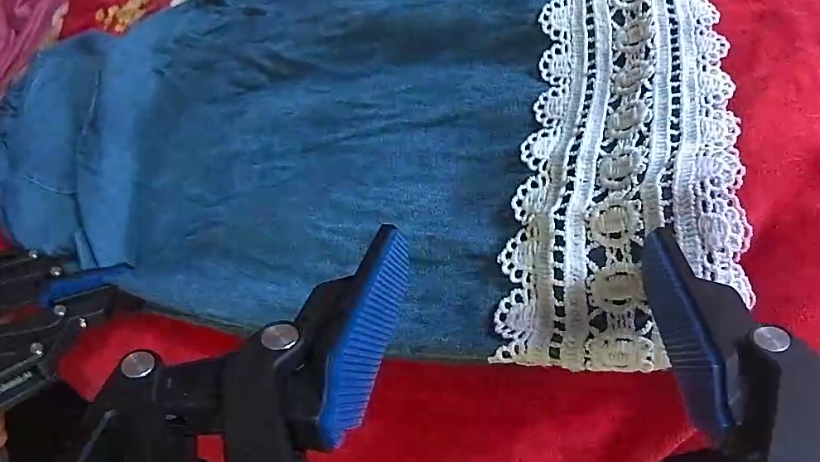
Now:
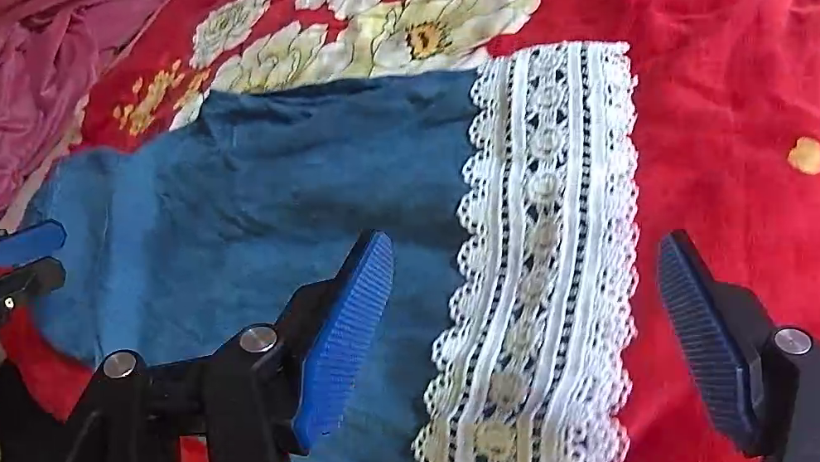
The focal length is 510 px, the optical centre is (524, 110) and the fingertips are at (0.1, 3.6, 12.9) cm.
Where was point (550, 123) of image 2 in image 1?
out of view
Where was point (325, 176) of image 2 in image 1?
[375, 3]
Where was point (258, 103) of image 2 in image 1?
out of view
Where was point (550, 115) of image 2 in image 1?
out of view
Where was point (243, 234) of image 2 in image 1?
[268, 80]
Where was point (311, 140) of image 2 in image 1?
out of view
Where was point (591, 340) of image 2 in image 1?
[703, 110]
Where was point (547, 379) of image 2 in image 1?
[665, 147]
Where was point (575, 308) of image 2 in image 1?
[680, 86]
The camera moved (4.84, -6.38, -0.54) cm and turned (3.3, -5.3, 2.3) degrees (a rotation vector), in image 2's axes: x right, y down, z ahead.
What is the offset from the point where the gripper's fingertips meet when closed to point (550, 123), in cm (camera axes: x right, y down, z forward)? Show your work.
In image 1: out of view, so can't triangulate
Depth ≈ 20.4 cm
Right of the camera = (x - centre x) * depth / focal length = (550 - 524) * 20.4 / 510 = 1.0 cm
Down from the camera = (y - centre y) * depth / focal length = (123 - 110) * 20.4 / 510 = 0.5 cm
Offset = (right, down, depth) - fingertips = (1.0, 0.5, 20.4) - (0.1, 3.6, 12.9) = (0.9, -3.1, 7.5) cm
Between the fingers? no
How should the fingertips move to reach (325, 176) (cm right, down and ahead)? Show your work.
In image 1: (375, 3)
Lens distortion: small
With the camera's turn undone = (375, 3) rotated by (-3.3, 5.3, -2.3) degrees = (423, 40)
Disparity in y = 40 - 176 = -136 px
Pixels from centre = 40 - 110 = -70 px
Depth = (focal length * move down - pixels from centre * move ahead) / disparity = (510 * (-6.38) - (-70) * (-0.54)) / (-136) = (-3253.8 - 37.8) / (-136) = -3291.6 / (-136) = 24.2 cm
Right of the camera ≈ -10.0 cm
Down from the camera ≈ 3.3 cm
Offset = (right, down, depth) - fingertips = (-10.0, 3.3, 24.2) - (0.1, 3.6, 12.9) = (-10.1, -0.3, 11.3) cm
Between the fingers? no
